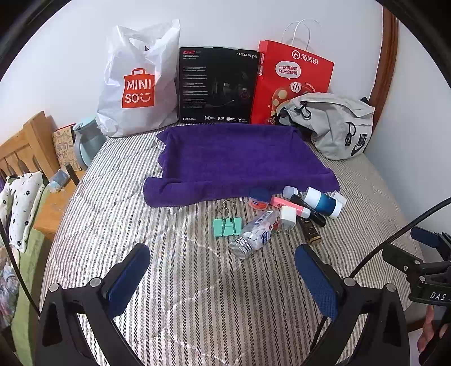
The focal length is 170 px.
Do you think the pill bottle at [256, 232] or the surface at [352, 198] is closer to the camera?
The pill bottle at [256, 232]

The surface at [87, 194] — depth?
11 inches

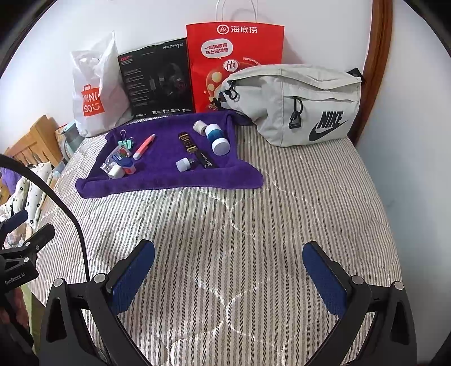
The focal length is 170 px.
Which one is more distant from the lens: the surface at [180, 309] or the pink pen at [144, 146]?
The pink pen at [144, 146]

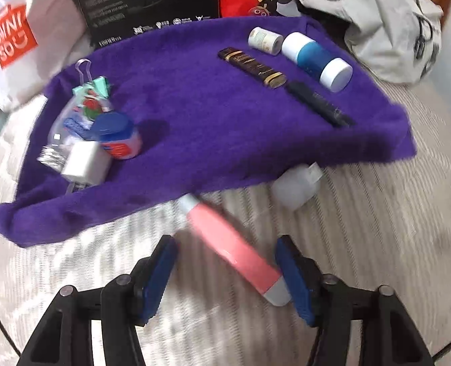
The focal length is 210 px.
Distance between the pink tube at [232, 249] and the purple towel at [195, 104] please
5 inches

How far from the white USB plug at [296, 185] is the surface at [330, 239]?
2 inches

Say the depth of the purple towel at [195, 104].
7 inches

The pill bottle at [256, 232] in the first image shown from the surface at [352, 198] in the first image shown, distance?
11 inches

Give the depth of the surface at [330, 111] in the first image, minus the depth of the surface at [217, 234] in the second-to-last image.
3 inches

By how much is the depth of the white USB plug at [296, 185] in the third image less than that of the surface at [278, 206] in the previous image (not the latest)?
7 inches

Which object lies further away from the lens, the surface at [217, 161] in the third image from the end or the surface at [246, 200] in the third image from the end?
The surface at [217, 161] in the third image from the end

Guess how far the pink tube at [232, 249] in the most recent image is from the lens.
4 inches

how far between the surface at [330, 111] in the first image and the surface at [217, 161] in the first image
13 inches

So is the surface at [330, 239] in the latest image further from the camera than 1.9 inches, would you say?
Yes

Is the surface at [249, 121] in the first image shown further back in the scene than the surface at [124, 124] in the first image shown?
Yes

